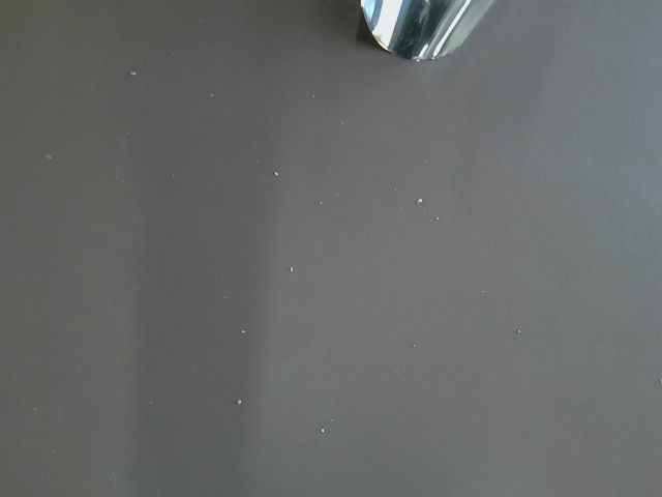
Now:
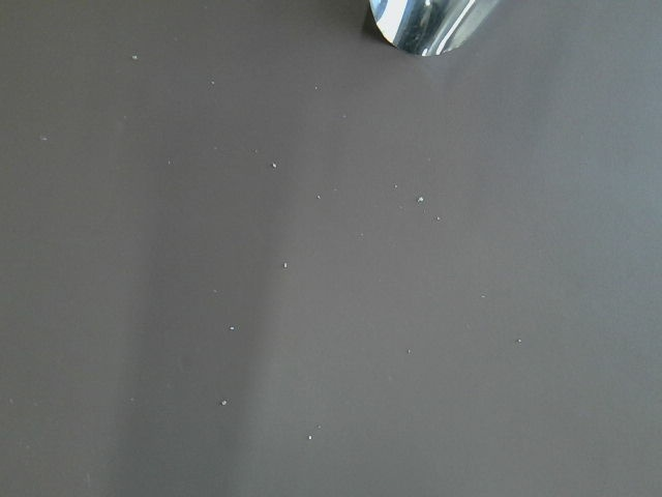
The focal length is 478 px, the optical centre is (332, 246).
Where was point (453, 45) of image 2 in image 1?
[448, 49]
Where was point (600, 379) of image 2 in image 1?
[597, 365]
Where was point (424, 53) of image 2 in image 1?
[420, 57]
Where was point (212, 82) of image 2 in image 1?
[211, 94]
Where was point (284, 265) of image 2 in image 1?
[291, 269]
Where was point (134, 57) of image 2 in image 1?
[133, 73]
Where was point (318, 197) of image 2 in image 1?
[320, 202]
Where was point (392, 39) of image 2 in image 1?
[387, 45]
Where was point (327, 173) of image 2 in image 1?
[328, 179]
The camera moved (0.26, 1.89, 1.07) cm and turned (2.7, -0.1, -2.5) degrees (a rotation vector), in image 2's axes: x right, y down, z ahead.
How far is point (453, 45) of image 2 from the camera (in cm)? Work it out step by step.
Match in image 1: (448, 49)
Lens distortion: small
Corrected for the turn = (448, 49) rotated by (-2.7, 0.1, 2.5) degrees = (455, 80)
Parallax in y = 80 − 45 = 35 px
Pixels from centre = 80 − 246 = -166 px
Depth = (focal length × move down − pixels from centre × move ahead) ÷ parallax = (478 × 1.89 − (-166) × 1.07) ÷ 35 = (903.42 − (-177.62)) ÷ 35 = 1081.04 ÷ 35 = 30.9 cm
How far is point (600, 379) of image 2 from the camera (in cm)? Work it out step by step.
Match in image 1: (597, 365)
Lens distortion: small
Corrected for the turn = (597, 365) rotated by (-2.7, 0.1, 2.5) degrees = (596, 401)
Parallax in y = 401 − 379 = 22 px
Pixels from centre = 401 − 246 = 155 px
Depth = (focal length × move down − pixels from centre × move ahead) ÷ parallax = (478 × 1.89 − 155 × 1.07) ÷ 22 = (903.42 − 165.85) ÷ 22 = 737.57 ÷ 22 = 33.5 cm
